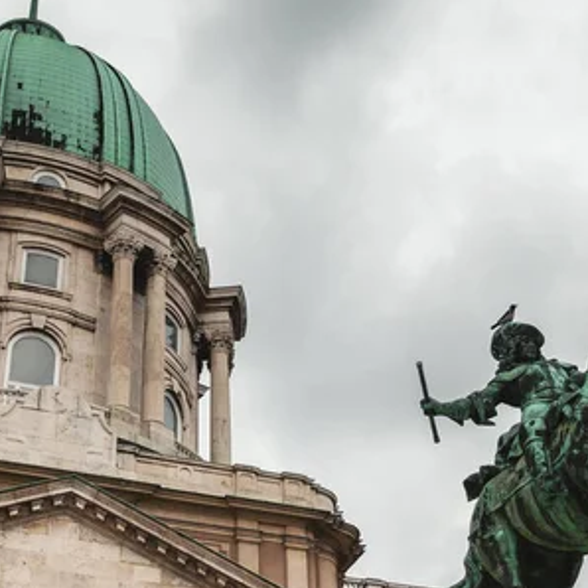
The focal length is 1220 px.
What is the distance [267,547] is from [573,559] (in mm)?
26263

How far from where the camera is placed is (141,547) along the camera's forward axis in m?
29.1

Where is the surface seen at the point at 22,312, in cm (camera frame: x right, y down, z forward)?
(-940, 65, 4188)

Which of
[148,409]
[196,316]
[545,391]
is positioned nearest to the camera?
[545,391]

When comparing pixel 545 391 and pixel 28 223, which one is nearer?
pixel 545 391

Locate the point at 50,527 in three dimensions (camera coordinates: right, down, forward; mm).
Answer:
(-5812, 5577, 28765)

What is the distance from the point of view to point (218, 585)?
28.8m

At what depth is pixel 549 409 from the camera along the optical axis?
7.71 metres

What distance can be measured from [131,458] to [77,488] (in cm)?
510

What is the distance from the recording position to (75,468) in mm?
32859

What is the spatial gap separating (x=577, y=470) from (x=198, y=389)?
136 ft

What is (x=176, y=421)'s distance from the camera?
147ft

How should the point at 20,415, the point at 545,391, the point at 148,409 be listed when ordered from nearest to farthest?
1. the point at 545,391
2. the point at 20,415
3. the point at 148,409

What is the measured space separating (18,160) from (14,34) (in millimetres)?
8451

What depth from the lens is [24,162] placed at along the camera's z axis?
46019 millimetres

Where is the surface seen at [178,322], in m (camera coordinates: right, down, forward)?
(-4.45, 1.10, 46.83)

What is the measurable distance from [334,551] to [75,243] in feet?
53.3

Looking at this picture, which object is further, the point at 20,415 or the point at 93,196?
the point at 93,196

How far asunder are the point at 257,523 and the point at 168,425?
426 inches

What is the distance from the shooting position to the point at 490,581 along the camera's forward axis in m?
8.21

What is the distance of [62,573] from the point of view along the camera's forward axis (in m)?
28.2

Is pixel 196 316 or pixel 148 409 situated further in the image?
pixel 196 316

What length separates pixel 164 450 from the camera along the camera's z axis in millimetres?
39379
